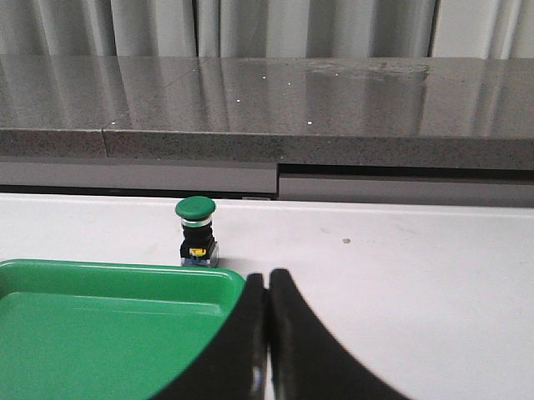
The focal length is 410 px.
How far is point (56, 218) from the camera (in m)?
0.527
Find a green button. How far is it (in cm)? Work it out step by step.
Pixel: (195, 207)
Opposite edges: (175, 208), (214, 208)
Size in pixels = 214 - 175 = 39 px
Real size ≈ 3.7 cm
Distance = focal length · real size / size in pixels = 410 · 3.7 / 39 = 38.9 cm
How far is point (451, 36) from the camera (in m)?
0.987
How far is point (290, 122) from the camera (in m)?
0.552
